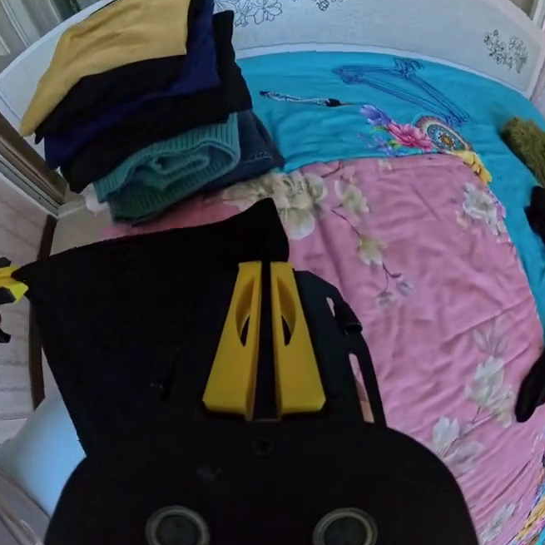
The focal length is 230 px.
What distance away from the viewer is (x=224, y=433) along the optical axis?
4.8 cm

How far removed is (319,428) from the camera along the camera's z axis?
0.05 meters

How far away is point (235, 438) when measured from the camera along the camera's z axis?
47 millimetres

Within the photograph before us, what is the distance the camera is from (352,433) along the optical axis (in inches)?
1.88
